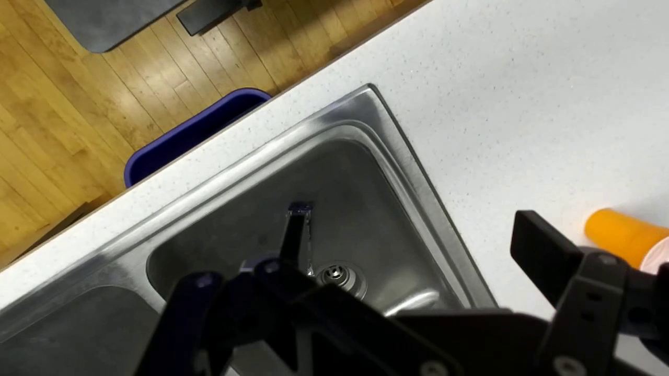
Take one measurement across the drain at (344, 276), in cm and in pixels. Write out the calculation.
Real size ≈ 10.2 cm
Opposite edges: (319, 267), (367, 285)
Size in the image = √((367 − 319)² + (285 − 267)²) = 51 px
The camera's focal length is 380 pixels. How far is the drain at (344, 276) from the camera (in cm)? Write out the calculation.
Depth = focal length × real size ÷ size in the image = 380 × 10.2 ÷ 51 = 76.0 cm
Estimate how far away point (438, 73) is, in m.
0.48
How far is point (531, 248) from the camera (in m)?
0.14
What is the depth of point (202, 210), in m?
0.51
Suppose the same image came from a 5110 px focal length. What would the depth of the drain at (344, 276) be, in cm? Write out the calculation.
Depth = focal length × real size ÷ size in the image = 5110 × 10.2 ÷ 51 = 1022.0 cm
